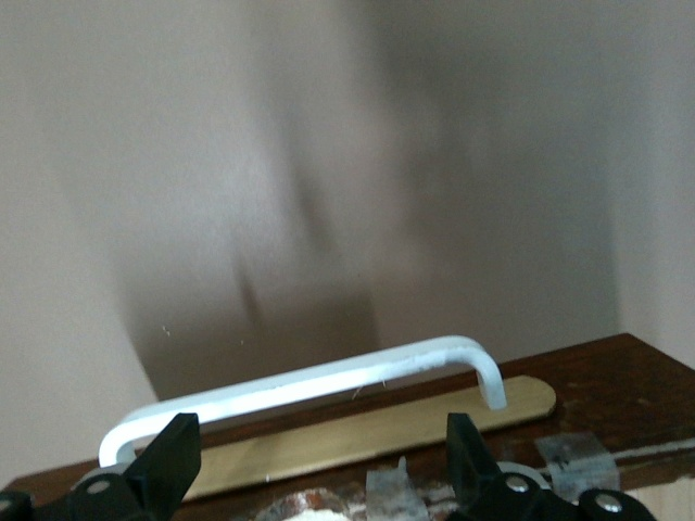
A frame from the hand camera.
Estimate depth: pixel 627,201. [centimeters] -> 29.3 centimeters
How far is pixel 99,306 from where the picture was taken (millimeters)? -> 303 millimeters
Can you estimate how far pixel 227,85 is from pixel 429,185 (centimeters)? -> 14.6 centimeters
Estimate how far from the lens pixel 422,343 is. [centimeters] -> 17.1 centimeters
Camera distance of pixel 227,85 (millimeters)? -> 265 millimeters
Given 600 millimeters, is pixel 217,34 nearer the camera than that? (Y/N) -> Y
